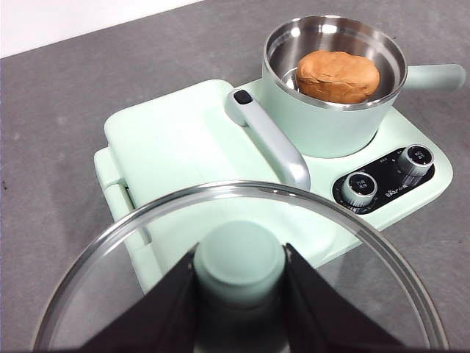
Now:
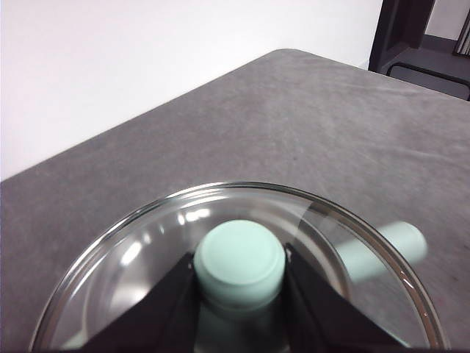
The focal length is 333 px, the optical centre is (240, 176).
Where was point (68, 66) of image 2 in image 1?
out of view
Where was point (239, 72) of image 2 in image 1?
out of view
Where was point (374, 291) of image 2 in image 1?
[421, 129]
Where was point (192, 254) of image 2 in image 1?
on the gripper
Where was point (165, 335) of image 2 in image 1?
on the gripper
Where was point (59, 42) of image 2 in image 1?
out of view
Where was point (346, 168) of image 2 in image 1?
[435, 53]
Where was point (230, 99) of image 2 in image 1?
out of view
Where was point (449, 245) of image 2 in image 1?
out of view
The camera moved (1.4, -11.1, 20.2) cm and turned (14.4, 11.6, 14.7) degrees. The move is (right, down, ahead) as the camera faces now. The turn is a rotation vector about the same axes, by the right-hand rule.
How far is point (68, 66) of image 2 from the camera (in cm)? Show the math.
Match in image 1: out of view, so can't triangulate
Depth by eye ≈ 48.6 cm
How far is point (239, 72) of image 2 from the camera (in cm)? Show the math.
Match in image 1: out of view, so can't triangulate
Depth by eye ≈ 75.5 cm
